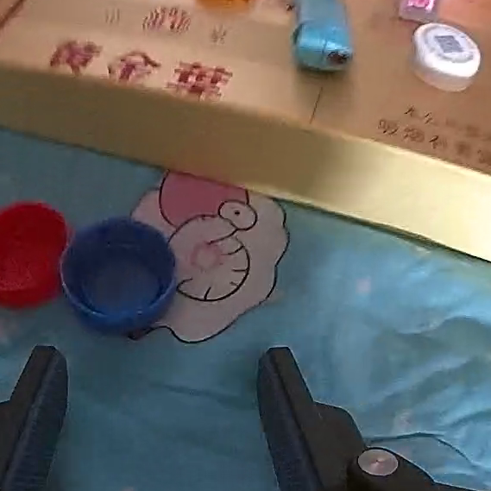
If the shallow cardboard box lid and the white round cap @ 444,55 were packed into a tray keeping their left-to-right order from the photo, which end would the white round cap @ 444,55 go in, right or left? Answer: right
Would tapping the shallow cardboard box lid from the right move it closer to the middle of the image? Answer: no
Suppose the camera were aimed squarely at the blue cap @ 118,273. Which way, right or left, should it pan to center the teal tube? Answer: right
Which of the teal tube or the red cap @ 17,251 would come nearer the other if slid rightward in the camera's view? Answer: the red cap
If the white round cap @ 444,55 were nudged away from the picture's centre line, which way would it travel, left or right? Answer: right
